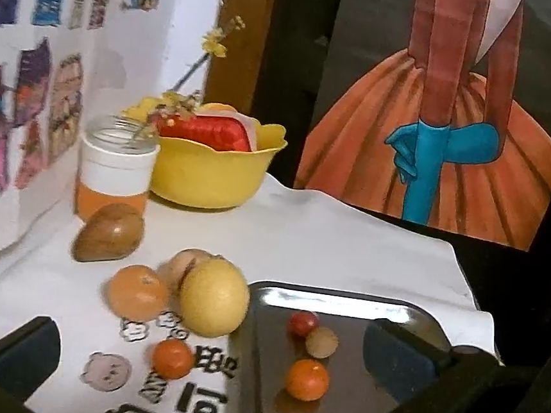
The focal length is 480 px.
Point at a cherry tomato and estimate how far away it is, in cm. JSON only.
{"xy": [173, 356], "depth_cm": 32.4}
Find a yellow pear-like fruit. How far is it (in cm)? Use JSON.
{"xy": [215, 292], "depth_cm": 36.5}
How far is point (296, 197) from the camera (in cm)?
71.2
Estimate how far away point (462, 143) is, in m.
0.881
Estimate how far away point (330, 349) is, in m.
0.372
